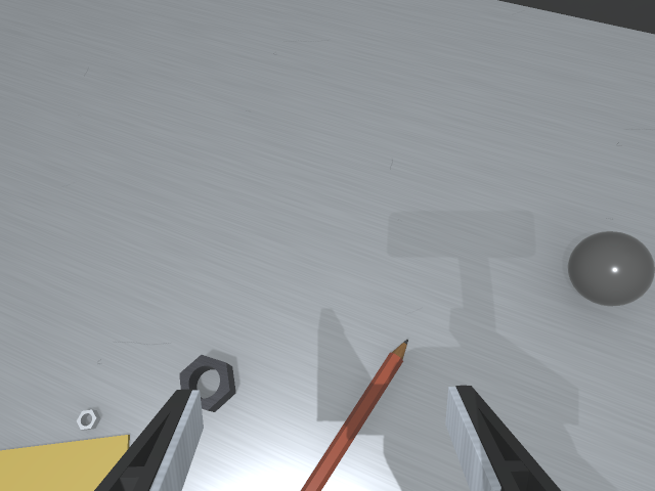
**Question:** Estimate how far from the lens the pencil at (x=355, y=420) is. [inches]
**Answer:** 9.6

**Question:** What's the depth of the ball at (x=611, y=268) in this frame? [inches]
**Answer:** 9.3

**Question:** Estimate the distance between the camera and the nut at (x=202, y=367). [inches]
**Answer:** 10.2

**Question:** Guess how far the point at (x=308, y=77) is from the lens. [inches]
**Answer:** 13.6

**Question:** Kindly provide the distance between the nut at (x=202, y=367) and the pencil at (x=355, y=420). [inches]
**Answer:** 3.4

